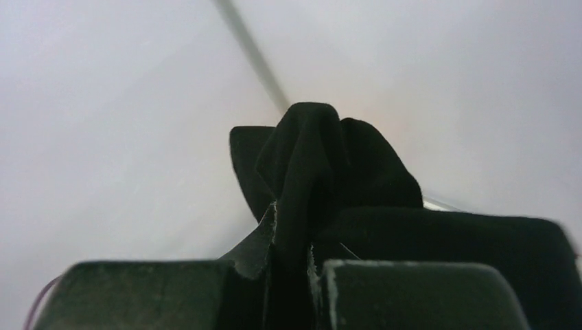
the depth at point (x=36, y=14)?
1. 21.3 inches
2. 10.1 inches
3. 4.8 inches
1. 21.3 inches
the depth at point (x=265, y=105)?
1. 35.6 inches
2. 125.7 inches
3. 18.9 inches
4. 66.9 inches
1. 35.6 inches
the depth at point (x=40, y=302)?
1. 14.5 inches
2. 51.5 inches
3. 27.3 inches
3. 27.3 inches
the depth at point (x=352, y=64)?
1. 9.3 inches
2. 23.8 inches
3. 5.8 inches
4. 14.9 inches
2. 23.8 inches
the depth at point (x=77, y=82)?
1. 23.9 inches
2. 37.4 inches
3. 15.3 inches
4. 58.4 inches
1. 23.9 inches
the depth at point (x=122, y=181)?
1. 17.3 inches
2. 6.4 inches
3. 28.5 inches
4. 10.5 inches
3. 28.5 inches
